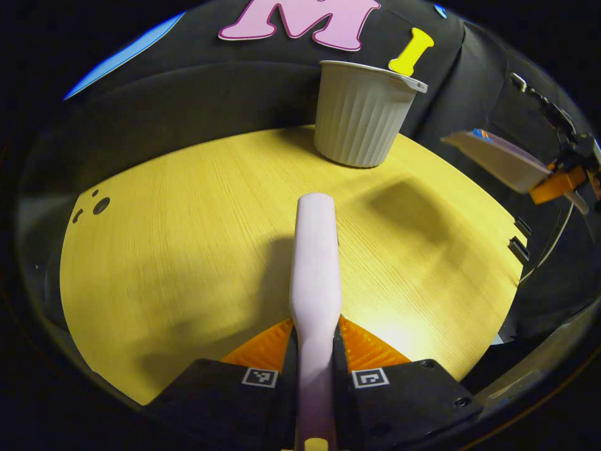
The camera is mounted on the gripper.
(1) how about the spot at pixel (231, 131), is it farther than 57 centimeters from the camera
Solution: nope
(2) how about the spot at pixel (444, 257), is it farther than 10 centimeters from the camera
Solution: yep
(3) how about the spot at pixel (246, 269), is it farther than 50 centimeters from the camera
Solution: nope
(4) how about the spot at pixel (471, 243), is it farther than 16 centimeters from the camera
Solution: yep
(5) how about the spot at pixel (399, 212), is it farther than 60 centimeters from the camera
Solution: nope
